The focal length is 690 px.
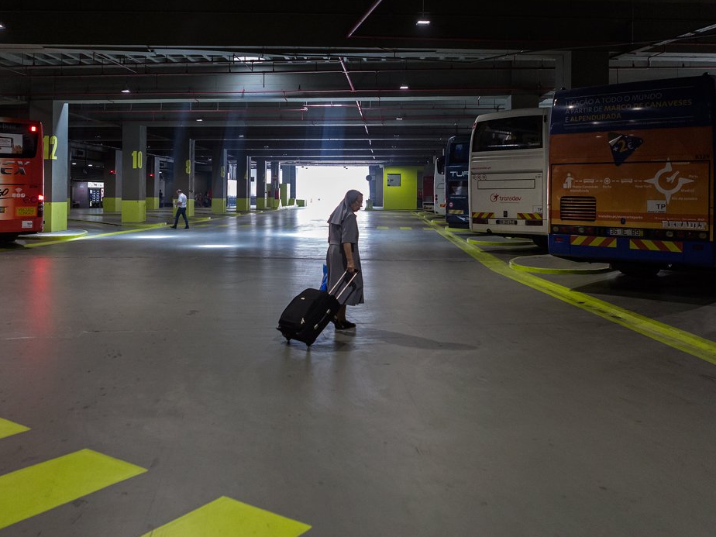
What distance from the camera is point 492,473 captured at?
4249mm

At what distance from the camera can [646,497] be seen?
398 cm

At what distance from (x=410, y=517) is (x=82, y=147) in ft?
209

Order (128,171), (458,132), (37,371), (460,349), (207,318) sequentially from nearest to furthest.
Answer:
(37,371) < (460,349) < (207,318) < (128,171) < (458,132)

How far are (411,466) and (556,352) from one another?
3.78 metres

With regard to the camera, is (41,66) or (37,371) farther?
(41,66)

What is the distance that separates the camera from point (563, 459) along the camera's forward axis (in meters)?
4.51

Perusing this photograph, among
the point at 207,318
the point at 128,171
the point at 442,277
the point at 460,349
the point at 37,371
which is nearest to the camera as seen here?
the point at 37,371

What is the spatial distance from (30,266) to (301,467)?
1295cm

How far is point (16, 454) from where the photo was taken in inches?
172

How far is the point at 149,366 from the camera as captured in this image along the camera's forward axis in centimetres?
666

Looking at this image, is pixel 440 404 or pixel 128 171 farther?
pixel 128 171

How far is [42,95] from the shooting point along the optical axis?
26027mm

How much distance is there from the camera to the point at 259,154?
65.4m

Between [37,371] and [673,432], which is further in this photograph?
[37,371]

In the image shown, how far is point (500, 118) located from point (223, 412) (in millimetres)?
15179

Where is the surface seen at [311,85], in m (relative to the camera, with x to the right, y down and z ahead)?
(-1.73, -6.74, 25.59)

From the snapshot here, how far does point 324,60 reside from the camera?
22842mm

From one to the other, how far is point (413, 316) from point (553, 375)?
10.7 feet

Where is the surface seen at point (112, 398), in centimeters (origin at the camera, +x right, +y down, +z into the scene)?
(-200, 106, 559)

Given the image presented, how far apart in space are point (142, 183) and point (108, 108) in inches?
166

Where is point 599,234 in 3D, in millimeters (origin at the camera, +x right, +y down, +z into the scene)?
(4226, -597, 12336)

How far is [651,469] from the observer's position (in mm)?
4390
